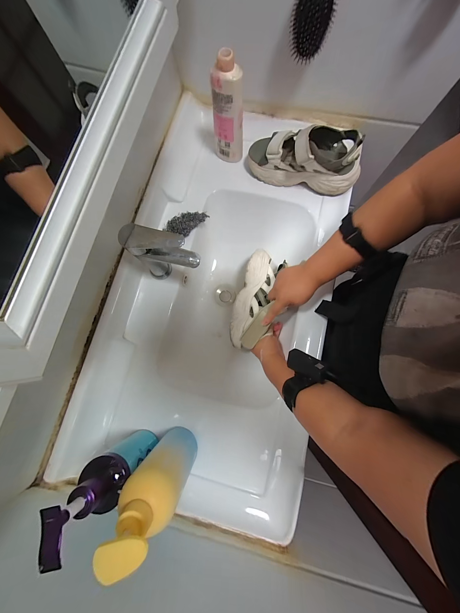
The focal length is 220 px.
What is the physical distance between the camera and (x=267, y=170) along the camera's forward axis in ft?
1.718

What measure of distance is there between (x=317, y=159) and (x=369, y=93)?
21.1 centimetres

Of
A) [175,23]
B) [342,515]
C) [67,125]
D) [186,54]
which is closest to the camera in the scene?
[175,23]

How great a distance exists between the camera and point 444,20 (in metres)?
0.366

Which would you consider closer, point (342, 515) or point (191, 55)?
point (191, 55)

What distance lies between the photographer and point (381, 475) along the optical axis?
0.705ft

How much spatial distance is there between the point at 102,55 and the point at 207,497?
3.385ft

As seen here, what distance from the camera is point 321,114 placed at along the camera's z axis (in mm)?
536

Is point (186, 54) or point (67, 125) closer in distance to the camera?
point (186, 54)

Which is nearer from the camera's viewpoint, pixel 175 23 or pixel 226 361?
pixel 175 23

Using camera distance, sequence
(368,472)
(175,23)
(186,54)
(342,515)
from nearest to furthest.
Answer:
(368,472) < (175,23) < (186,54) < (342,515)

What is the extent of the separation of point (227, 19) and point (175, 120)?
339 millimetres

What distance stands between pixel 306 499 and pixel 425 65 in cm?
99.1

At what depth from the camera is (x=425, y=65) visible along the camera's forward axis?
42.4cm

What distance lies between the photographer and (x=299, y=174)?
0.515 meters

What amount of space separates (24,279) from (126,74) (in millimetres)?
206

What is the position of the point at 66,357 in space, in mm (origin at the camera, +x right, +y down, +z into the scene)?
(-307, 97, 411)

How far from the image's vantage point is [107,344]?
1.521ft

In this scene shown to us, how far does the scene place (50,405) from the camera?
0.399m

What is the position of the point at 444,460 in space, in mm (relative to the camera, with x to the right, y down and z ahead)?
(171, 123, 175)

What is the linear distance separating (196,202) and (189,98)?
25.2 cm

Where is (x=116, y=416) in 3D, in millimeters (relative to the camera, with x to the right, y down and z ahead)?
(-230, 223, 443)

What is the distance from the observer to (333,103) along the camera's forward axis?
0.508 metres
